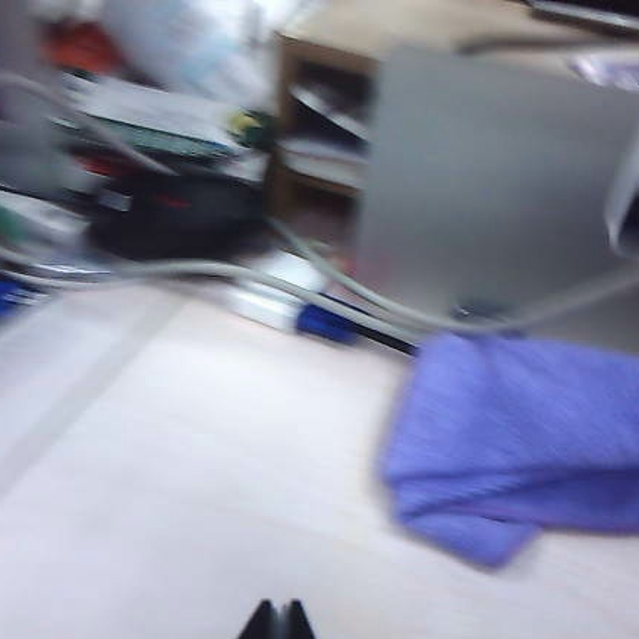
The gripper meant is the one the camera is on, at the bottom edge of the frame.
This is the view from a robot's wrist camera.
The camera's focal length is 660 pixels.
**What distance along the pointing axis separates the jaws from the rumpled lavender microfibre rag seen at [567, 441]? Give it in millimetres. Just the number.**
169

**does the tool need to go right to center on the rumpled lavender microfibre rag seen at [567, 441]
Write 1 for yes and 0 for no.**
1

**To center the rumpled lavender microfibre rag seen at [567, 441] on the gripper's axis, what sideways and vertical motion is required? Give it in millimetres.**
right by 105 and down by 106

